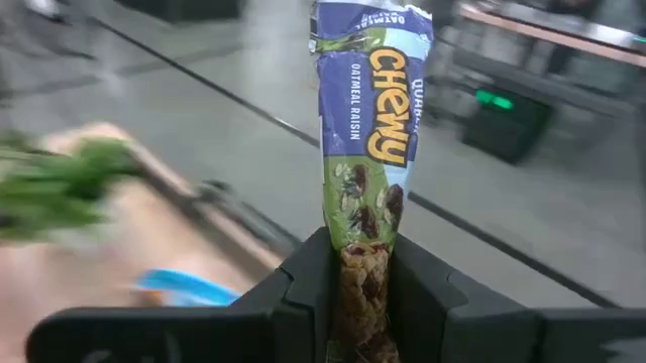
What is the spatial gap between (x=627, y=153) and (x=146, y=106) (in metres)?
3.656

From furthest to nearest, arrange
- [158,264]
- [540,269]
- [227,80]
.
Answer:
[227,80]
[540,269]
[158,264]

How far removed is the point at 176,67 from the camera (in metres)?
2.783

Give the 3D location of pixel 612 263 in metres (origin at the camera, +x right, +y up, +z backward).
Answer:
(1.472, -0.414, -1.659)

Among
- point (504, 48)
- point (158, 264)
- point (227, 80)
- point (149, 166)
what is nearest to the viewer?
point (158, 264)

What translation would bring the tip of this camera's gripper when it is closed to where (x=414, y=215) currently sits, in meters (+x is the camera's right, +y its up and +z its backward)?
(0.468, -0.154, -1.633)

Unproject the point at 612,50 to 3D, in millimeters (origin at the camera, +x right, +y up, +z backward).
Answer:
(1330, 610, -1501)

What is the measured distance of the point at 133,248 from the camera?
43.0 centimetres

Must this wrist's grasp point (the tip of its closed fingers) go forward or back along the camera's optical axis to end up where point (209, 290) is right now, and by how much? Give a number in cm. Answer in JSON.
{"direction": "forward", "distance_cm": 25.3}

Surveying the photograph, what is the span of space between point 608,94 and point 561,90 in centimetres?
28.9

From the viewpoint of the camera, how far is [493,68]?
6.855ft

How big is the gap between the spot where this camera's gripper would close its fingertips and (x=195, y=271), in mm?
368

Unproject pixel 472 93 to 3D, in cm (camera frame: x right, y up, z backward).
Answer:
(100.0, 60.4, -219.5)

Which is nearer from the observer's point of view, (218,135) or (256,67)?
(218,135)

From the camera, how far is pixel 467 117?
2236mm

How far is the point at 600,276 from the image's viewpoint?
1585mm

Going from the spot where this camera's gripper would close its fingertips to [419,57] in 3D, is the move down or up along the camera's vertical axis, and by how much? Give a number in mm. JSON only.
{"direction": "up", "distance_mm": 50}

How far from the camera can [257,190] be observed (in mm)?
1779

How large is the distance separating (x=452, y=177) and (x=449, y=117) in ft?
1.822

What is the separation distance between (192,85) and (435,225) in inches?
82.39

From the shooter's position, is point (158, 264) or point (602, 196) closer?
point (158, 264)

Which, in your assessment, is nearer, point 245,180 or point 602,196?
point 245,180

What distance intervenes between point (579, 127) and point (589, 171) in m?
0.705

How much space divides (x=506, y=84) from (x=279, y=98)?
161.1 centimetres

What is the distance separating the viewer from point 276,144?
2129 millimetres

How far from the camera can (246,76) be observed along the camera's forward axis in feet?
9.185

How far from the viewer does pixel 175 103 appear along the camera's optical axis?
232.5 cm
